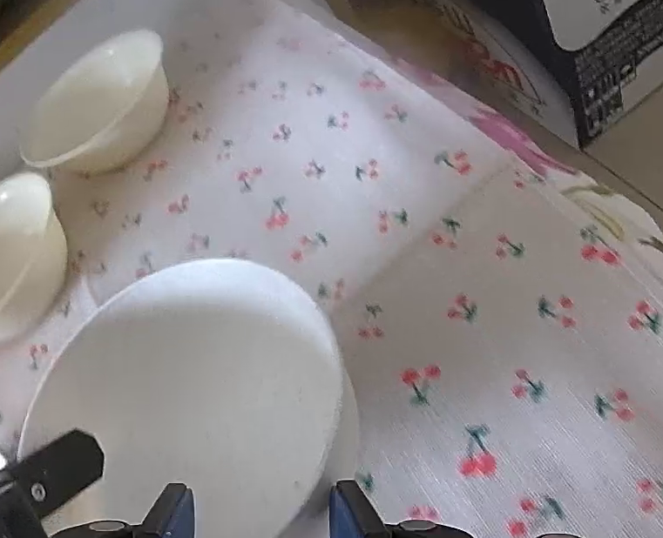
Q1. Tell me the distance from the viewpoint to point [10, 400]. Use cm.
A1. 32.0 centimetres

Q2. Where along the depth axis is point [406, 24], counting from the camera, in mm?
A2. 682 millimetres

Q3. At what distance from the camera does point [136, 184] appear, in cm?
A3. 37.4 centimetres

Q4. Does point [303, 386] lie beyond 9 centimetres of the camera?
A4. yes

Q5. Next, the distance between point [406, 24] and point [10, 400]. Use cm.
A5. 56.0 centimetres

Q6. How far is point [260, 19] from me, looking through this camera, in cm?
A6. 40.7 centimetres

